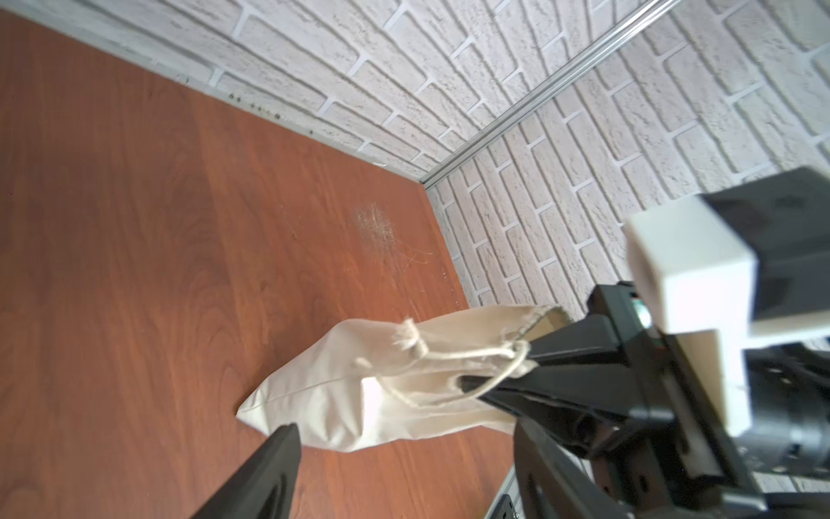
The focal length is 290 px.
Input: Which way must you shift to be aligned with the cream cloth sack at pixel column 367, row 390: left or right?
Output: left
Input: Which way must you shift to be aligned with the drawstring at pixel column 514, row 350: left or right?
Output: right
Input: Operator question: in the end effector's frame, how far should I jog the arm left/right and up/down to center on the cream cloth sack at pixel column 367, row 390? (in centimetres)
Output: left 2.9, down 7.4
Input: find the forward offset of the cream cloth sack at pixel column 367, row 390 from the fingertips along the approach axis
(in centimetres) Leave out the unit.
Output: 8.3
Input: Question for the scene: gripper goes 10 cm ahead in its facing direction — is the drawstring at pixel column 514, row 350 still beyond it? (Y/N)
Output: N
